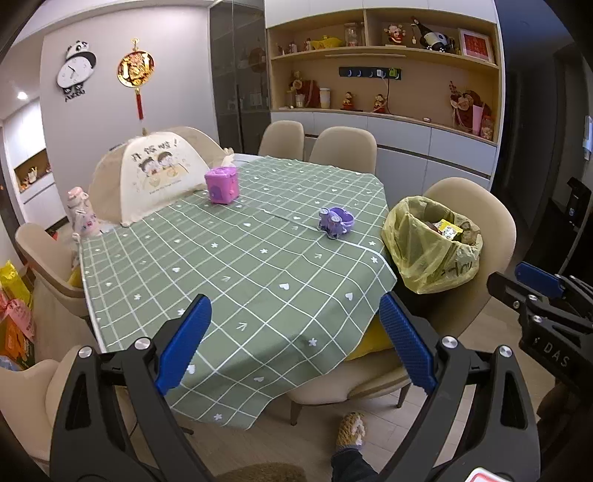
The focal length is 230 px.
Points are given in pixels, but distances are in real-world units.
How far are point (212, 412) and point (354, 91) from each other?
191.5cm

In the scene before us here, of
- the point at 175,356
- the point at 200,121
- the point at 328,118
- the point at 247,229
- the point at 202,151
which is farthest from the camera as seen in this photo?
the point at 200,121

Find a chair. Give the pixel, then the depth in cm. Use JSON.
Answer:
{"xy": [478, 208], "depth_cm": 43.7}

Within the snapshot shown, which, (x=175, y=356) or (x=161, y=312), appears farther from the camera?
(x=161, y=312)

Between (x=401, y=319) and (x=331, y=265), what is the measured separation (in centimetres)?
32.1

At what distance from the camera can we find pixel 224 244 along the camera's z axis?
473 mm

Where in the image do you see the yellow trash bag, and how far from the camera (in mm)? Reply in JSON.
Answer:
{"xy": [426, 256], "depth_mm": 388}

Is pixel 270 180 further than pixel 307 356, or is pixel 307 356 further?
pixel 270 180

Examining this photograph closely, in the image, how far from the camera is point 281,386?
300 millimetres

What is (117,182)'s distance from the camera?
1.968ft

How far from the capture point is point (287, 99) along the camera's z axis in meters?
1.71

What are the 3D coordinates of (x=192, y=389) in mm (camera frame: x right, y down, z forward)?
(-136, 204, 230)

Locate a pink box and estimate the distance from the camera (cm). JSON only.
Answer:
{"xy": [221, 184], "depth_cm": 59.2}

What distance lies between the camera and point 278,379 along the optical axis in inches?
11.41

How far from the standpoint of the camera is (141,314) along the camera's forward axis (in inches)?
12.15

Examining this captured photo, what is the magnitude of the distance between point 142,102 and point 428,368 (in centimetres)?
241.0

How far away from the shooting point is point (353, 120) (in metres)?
1.32

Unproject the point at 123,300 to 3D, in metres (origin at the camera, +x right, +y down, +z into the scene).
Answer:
(-0.326, 0.121, 0.331)

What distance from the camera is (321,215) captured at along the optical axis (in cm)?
47.7

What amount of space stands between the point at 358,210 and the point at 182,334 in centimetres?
54.8

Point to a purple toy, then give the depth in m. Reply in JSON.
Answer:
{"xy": [335, 221], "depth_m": 0.448}
